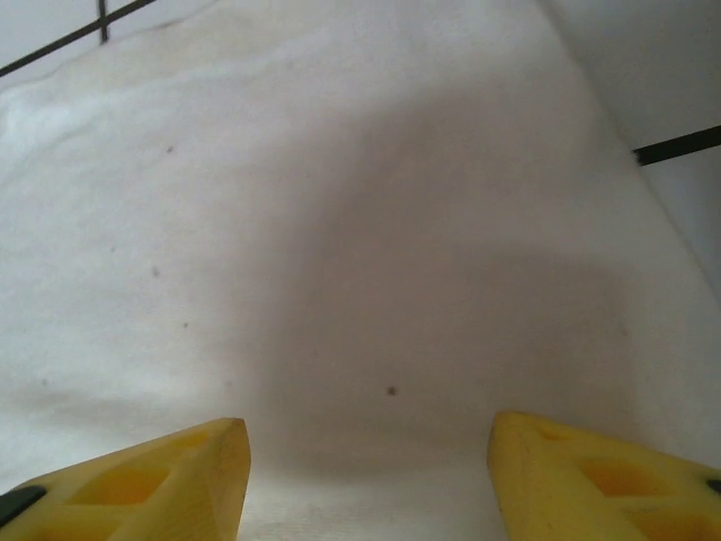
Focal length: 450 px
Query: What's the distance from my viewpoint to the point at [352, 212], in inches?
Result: 4.4
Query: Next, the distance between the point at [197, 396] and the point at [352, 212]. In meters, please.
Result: 0.064
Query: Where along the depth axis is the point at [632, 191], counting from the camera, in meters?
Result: 0.093
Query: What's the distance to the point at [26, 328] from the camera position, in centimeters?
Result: 14.2
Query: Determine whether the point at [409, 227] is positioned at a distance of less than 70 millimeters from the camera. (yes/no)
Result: no
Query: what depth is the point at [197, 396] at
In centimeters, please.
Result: 11.9
